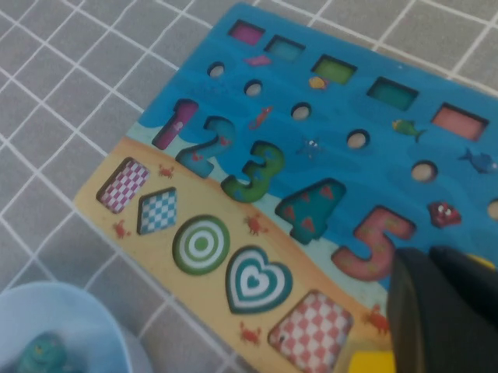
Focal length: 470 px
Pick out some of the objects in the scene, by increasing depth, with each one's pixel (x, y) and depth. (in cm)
blue wooden puzzle board: [379, 151]; 25.2 cm
teal puzzle piece: [307, 210]; 25.3 cm
white bowl: [94, 342]; 26.2 cm
teal puzzle piece: [195, 158]; 29.1 cm

